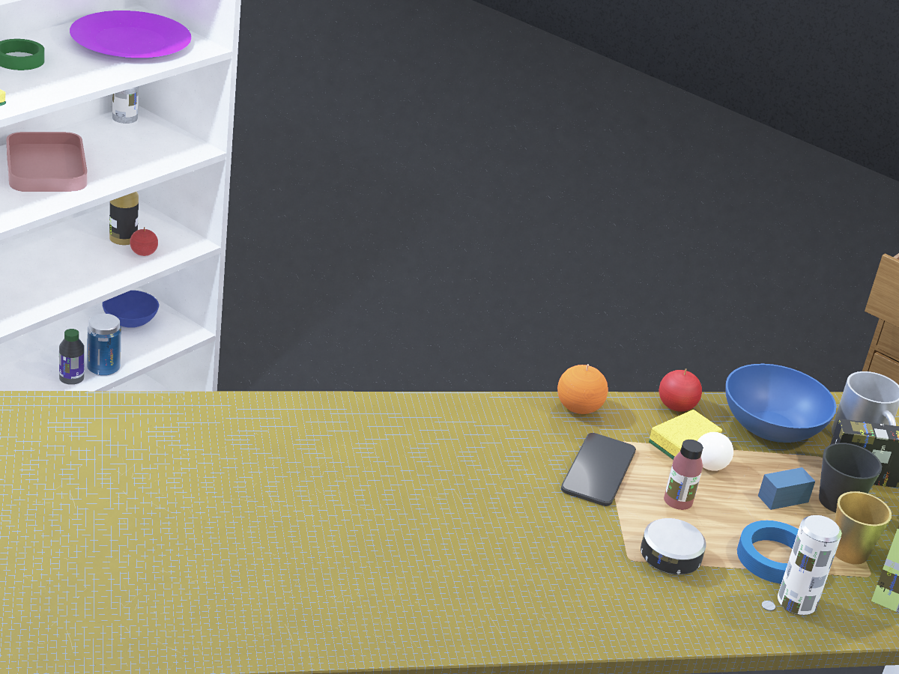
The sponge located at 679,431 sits 2.37 m from the camera.
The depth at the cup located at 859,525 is 2.15 m.
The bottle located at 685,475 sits 2.22 m from the camera.
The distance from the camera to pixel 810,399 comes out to 2.48 m.
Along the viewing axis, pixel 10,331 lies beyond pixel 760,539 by 0.87 m.
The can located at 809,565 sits 2.04 m from the camera.
